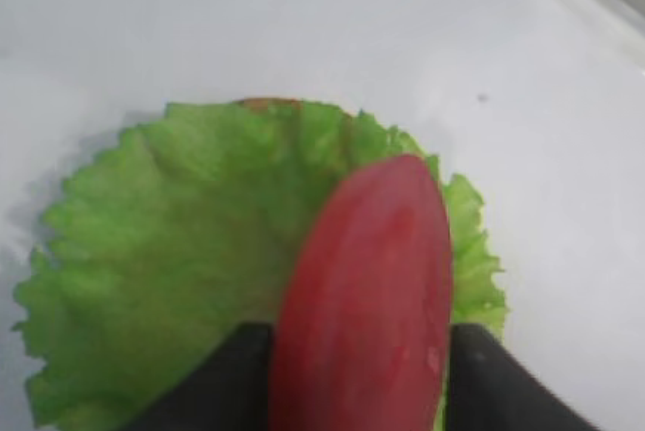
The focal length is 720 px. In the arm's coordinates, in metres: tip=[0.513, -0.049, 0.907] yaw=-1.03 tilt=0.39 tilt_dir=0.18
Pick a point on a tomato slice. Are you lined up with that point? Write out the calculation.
Tomato slice: at (360, 347)
Where the gripper would land: (363, 377)
Error right in the picture ~ -0.003 m
Error up in the picture ~ 0.007 m
Picture right, in the arm's axes = (cos(yaw), sin(yaw)) = (cos(-1.03), sin(-1.03)) = (0.515, -0.857)
Picture up, in the arm's axes = (-sin(yaw), cos(yaw)) = (0.857, 0.515)
Move = error right * picture right + error up * picture up = -0.003 * (0.515, -0.857) + 0.007 * (0.857, 0.515) = (0.004, 0.006) m
New position = tip + move = (0.513, -0.049) + (0.004, 0.006) = (0.517, -0.043) m
Length of the move = sqrt(0.004**2 + 0.006**2) = 0.007 m
Lined up (within 0.02 m)? 0.007 < 0.02, so yes
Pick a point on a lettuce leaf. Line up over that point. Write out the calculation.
Lettuce leaf: at (179, 230)
Where the gripper would land: (363, 377)
Error right in the picture ~ -0.036 m
Error up in the picture ~ 0.024 m
Picture right, in the arm's axes = (cos(yaw), sin(yaw)) = (cos(-1.03), sin(-1.03)) = (0.515, -0.857)
Picture up, in the arm's axes = (-sin(yaw), cos(yaw)) = (0.857, 0.515)
Move = error right * picture right + error up * picture up = -0.036 * (0.515, -0.857) + 0.024 * (0.857, 0.515) = (0.002, 0.043) m
New position = tip + move = (0.513, -0.049) + (0.002, 0.043) = (0.515, -0.006) m
Length of the move = sqrt(0.002**2 + 0.043**2) = 0.043 m
Lined up already (within 0.02 m)? 0.043 >= 0.02, so no
